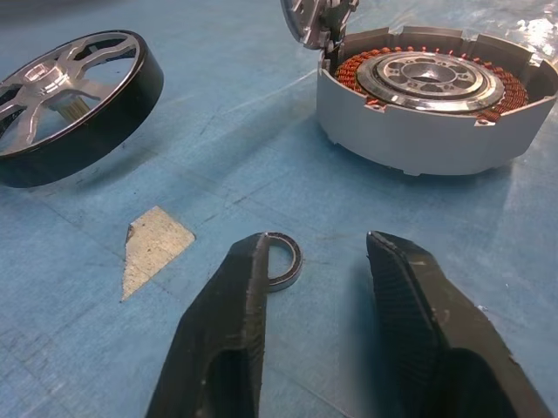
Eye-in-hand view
Say how much deeper point (523, 193) sits than point (227, 307). In mm, please. A rough figure will do.
62
Say how much deeper point (193, 91) sits than point (281, 240). In mm, please. A rough figure will do.
84
i need the depth for point (413, 77)
In mm, please. A rough figure will do.
148
How distant is point (193, 91) from point (281, 240), in mm? A rough figure will do.
125
How far is point (227, 307) located from point (83, 171), in mm? A rough figure will do.
114
